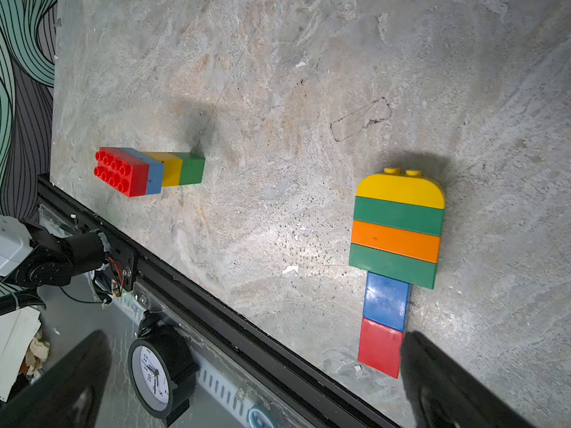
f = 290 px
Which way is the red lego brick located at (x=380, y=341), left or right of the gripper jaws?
right
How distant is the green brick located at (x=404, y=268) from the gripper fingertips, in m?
0.180 m
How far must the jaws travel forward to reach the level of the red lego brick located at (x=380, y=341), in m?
0.102 m
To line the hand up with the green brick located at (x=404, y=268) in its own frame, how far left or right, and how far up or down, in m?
right 0.118 m / down 0.070 m
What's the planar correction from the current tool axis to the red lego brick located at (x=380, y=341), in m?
right 0.106 m / down 0.130 m
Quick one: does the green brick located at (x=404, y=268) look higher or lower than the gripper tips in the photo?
higher
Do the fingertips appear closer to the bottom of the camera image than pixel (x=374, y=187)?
yes
